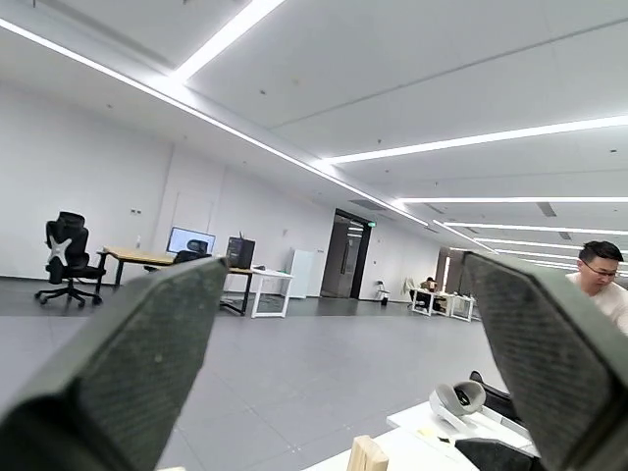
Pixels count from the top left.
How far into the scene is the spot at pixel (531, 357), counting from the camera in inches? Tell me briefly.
Estimated at 2.5 in.
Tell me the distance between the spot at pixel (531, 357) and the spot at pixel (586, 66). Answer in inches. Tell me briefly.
It's about 108.1 in.
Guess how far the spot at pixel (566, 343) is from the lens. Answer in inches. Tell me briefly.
Around 2.1 in.
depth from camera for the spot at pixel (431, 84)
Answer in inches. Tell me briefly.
It's about 92.8 in away.
